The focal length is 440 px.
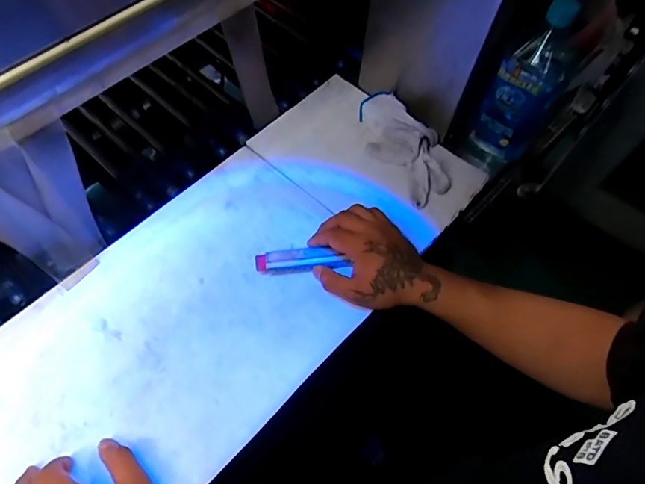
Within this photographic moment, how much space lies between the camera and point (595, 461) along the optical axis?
267mm

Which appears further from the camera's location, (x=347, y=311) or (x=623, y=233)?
(x=623, y=233)

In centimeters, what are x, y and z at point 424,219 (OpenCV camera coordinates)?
(13.6, -2.9, 58.2)

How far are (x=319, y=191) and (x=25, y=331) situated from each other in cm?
39.2

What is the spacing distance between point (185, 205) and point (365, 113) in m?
0.289

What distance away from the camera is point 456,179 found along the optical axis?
24.19 inches

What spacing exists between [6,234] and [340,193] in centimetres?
38.9

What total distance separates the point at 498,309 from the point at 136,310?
0.414 meters

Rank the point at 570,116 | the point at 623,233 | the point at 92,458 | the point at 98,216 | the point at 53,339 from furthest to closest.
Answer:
the point at 570,116
the point at 623,233
the point at 98,216
the point at 53,339
the point at 92,458

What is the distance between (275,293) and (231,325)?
0.063 meters

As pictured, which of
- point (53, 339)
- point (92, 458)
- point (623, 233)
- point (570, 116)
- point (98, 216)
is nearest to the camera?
point (92, 458)

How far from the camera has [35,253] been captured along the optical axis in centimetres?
50.2

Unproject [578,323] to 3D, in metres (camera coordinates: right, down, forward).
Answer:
(0.269, 0.085, 0.459)

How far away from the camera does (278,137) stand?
0.645 metres

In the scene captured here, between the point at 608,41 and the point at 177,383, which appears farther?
the point at 608,41

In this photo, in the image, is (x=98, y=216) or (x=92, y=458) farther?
(x=98, y=216)

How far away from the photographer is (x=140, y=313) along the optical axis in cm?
51.2

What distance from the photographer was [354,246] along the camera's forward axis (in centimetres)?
49.7

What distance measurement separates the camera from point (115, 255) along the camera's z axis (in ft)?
1.788

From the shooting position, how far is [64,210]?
1.628ft

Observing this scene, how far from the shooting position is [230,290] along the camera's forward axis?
0.529 m

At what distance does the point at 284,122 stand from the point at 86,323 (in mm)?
376

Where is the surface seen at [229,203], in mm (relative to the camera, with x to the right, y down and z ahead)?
(-125, -52, 586)
